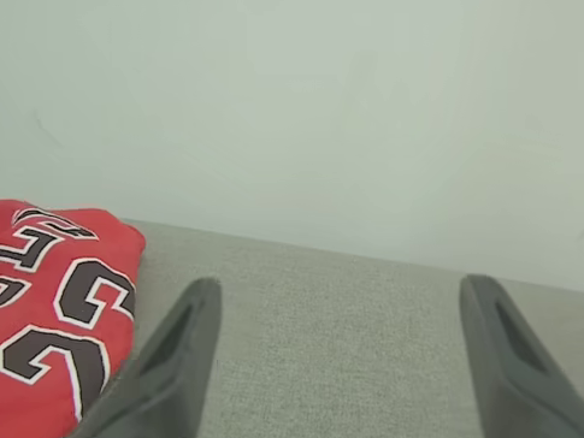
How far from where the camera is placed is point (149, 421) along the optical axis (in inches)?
3.08

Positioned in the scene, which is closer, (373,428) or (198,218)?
(373,428)

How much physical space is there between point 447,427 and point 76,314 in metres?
0.193

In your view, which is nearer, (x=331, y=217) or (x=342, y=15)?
(x=342, y=15)

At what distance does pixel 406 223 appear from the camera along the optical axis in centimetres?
61.2

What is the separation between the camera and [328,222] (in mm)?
619

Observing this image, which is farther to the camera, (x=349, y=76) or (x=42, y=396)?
(x=349, y=76)

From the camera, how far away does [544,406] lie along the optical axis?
0.242 ft

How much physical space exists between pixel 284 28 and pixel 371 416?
1.290 feet

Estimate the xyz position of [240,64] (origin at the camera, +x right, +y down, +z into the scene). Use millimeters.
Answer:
(-49, -148, 572)

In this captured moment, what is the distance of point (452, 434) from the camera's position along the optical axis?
27.4 cm

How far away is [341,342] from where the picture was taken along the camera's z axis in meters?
0.336

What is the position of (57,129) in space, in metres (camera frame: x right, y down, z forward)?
(-0.237, -0.090, 0.612)

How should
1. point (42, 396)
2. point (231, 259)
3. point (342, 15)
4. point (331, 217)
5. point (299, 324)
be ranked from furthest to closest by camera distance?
point (331, 217) → point (342, 15) → point (231, 259) → point (299, 324) → point (42, 396)

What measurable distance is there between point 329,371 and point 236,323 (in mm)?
67

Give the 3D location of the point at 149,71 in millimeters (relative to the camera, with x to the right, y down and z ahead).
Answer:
(-137, -142, 583)

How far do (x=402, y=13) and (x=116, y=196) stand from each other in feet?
1.128

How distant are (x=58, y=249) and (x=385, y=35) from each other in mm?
365

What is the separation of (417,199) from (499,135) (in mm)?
103

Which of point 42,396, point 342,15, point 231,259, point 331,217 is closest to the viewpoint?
point 42,396

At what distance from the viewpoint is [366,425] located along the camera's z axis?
0.903 ft

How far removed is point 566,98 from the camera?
55.3 cm

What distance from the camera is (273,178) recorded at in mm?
608
